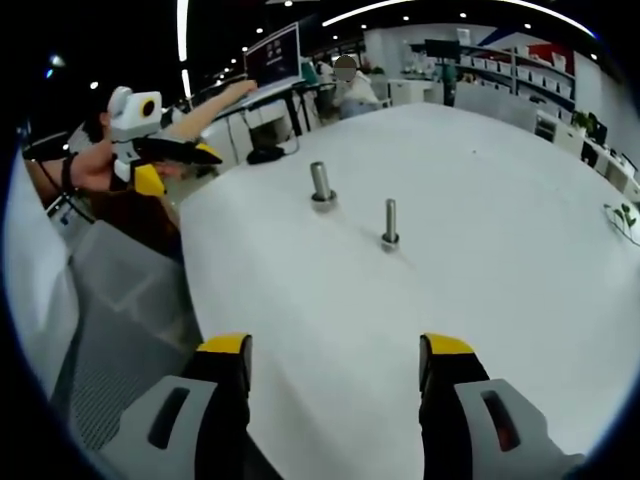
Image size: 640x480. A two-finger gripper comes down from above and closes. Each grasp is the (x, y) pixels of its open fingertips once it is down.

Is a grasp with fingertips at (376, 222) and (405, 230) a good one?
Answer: Yes

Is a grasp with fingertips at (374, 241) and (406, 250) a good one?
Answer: No

